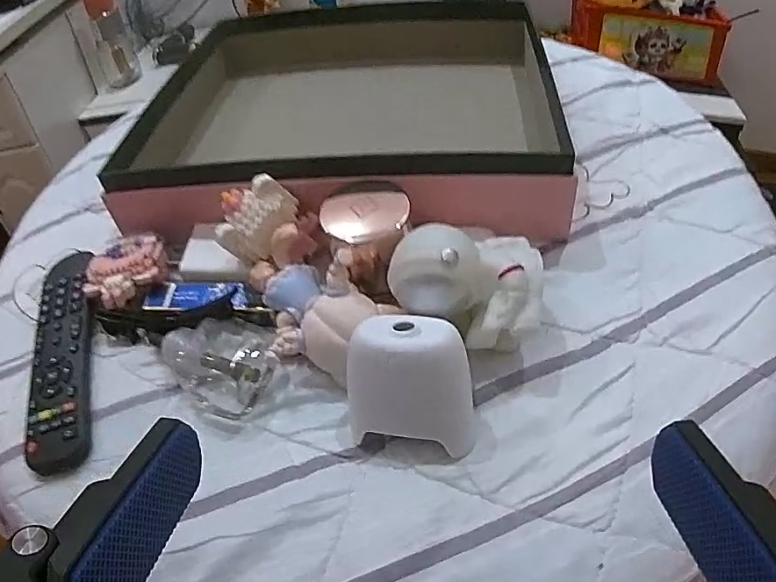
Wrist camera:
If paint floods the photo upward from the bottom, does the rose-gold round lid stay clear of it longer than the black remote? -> Yes
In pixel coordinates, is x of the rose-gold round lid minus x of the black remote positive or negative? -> Positive
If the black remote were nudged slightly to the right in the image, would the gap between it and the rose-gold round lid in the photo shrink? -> Yes
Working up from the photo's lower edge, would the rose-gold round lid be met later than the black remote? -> Yes
